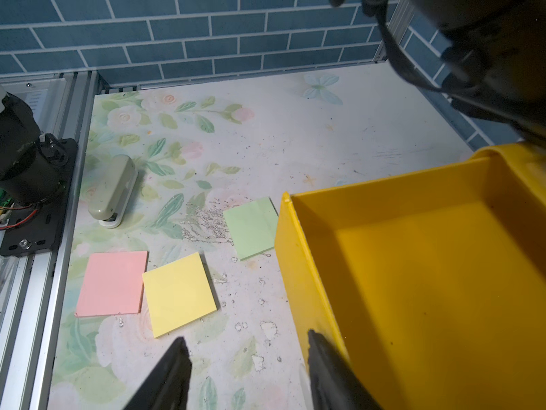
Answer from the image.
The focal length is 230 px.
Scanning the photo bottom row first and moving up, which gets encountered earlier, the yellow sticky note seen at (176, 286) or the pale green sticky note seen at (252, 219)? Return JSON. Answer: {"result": "the yellow sticky note"}
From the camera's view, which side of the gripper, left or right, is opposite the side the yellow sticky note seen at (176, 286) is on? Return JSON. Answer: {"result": "right"}
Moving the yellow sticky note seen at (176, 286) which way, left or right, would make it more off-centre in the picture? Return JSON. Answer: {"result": "left"}
